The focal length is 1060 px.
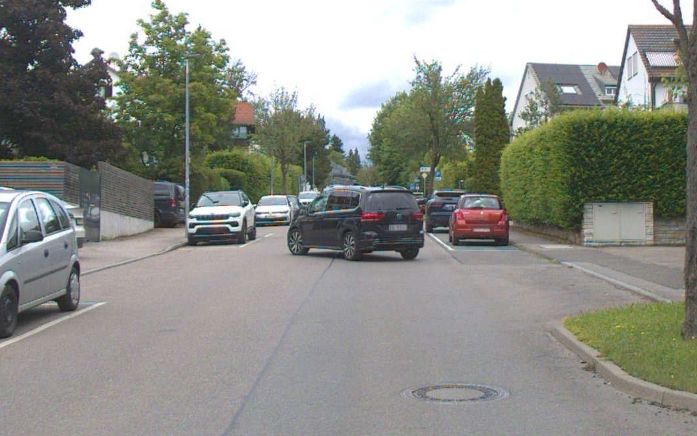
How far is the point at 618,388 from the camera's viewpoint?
8.31m

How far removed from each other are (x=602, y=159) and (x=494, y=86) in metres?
29.9

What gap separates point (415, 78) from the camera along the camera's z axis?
209ft

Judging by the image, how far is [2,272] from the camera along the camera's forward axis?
12.2 meters

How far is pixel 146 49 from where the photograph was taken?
2146 inches

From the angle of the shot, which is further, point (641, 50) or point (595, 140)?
point (641, 50)

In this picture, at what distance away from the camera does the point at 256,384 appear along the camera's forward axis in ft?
29.0

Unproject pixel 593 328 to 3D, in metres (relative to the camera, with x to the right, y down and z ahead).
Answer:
(2.52, 1.09, 10.84)

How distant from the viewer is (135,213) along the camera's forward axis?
133 feet

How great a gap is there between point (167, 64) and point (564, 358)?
4716 centimetres

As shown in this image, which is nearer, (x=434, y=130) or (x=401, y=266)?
(x=401, y=266)

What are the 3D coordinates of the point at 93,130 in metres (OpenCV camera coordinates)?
(-11.75, -3.90, 50.22)

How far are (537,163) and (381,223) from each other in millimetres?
11738

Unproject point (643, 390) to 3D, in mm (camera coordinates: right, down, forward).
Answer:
(2260, 1263, 8045)

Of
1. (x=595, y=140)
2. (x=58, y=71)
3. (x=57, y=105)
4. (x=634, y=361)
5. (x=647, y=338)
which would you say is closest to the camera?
(x=634, y=361)

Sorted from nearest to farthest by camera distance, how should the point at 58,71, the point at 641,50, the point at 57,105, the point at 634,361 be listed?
1. the point at 634,361
2. the point at 57,105
3. the point at 58,71
4. the point at 641,50

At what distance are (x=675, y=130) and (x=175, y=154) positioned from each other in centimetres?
2855

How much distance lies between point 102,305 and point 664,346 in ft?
29.7

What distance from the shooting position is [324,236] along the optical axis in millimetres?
25909

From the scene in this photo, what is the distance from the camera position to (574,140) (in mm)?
30388

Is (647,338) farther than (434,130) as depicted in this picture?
No

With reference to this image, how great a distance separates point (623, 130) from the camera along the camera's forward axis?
30320 mm

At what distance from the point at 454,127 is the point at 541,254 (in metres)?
35.9
